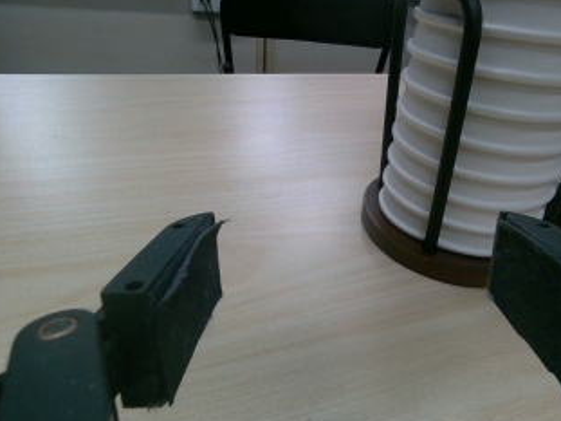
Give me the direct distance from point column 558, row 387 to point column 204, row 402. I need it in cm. about 13.5 centimeters
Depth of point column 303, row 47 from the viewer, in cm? about 155.9 centimeters
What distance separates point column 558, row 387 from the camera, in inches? about 5.6 inches
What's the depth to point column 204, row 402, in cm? about 13.8 centimeters
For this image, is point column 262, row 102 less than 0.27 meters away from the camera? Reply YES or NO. NO
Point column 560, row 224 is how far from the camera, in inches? about 8.5 inches
